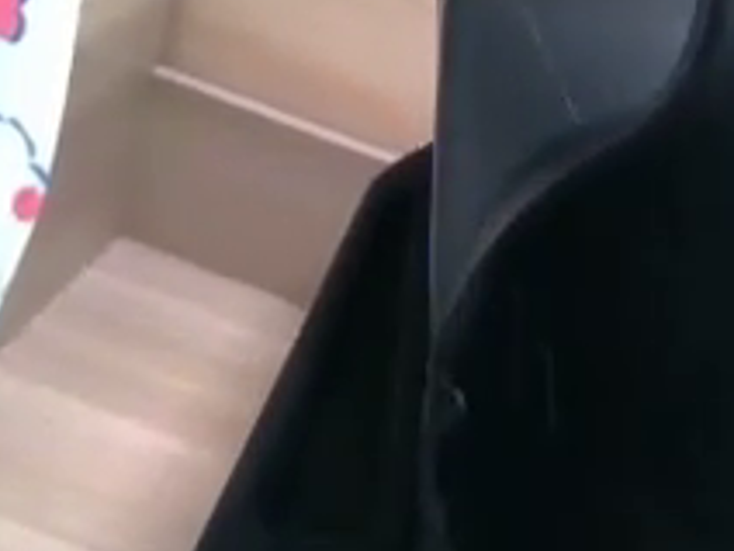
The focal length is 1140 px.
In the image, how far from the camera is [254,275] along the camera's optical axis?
87.7 centimetres

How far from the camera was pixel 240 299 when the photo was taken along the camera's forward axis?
2.889 ft

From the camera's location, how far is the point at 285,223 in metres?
0.85

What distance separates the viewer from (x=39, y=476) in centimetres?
69.2

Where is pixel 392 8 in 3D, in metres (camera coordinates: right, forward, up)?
(0.020, 0.792, 0.186)

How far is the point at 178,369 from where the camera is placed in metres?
0.80

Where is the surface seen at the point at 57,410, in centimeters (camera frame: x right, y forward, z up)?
(-18.8, 73.9, -8.3)

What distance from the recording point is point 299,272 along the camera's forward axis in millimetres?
864

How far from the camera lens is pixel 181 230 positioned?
0.88m

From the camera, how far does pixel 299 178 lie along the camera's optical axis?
32.74 inches

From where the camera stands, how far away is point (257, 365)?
823 millimetres
